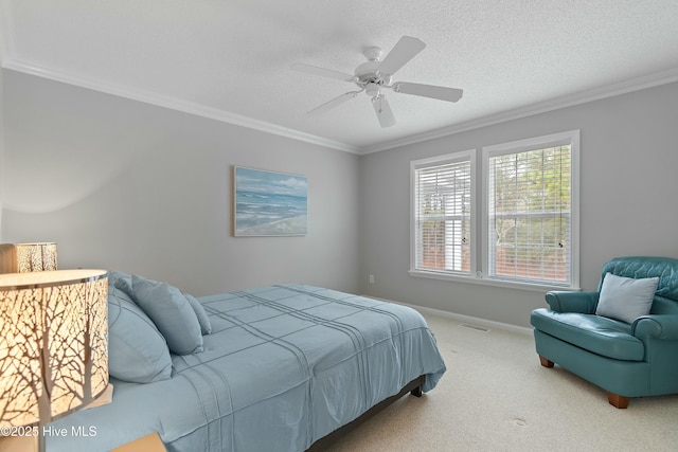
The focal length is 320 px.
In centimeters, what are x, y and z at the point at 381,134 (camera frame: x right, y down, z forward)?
(62, -132, 462)

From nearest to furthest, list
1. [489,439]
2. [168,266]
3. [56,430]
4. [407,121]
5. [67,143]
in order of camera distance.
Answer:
[56,430] → [489,439] → [67,143] → [168,266] → [407,121]

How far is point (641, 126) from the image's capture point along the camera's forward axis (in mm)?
2963

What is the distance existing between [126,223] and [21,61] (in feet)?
4.84

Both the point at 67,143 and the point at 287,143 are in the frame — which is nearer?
the point at 67,143

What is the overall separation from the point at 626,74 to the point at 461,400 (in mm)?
3166

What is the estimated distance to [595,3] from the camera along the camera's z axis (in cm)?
193

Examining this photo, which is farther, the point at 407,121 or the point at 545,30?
the point at 407,121

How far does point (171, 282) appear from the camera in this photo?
337cm

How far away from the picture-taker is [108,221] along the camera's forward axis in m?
2.99

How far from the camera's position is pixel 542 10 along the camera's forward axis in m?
1.99

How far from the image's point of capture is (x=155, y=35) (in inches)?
87.9

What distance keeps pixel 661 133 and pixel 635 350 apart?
6.71 feet

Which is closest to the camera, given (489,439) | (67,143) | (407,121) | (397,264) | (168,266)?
(489,439)

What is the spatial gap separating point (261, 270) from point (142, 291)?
249cm

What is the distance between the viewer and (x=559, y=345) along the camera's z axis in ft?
8.56

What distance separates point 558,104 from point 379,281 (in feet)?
10.9

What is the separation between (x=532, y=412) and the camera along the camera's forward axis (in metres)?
2.14

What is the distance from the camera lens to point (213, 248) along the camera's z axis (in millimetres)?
3689

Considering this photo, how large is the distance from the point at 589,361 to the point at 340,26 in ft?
9.73

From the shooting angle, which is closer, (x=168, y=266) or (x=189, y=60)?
(x=189, y=60)

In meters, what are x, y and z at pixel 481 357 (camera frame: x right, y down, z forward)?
(1.36, 1.25, 3.04)

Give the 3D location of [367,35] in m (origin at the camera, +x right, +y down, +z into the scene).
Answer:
(0.20, -1.33, 2.22)
